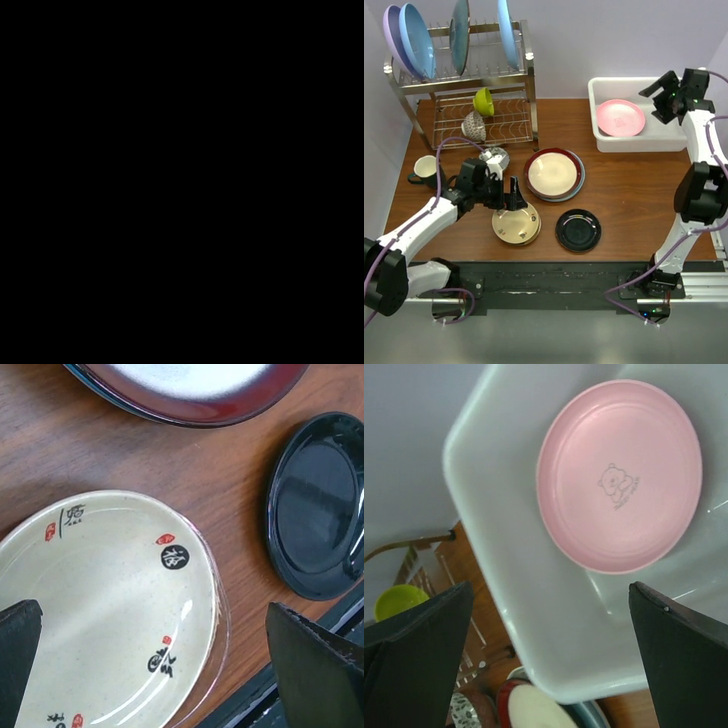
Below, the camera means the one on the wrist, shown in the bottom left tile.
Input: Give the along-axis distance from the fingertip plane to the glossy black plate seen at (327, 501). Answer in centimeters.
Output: roughly 16.3 cm
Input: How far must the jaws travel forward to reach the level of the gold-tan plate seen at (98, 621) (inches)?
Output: roughly 1.2 in
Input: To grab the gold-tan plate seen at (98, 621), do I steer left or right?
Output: left
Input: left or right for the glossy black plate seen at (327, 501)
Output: right
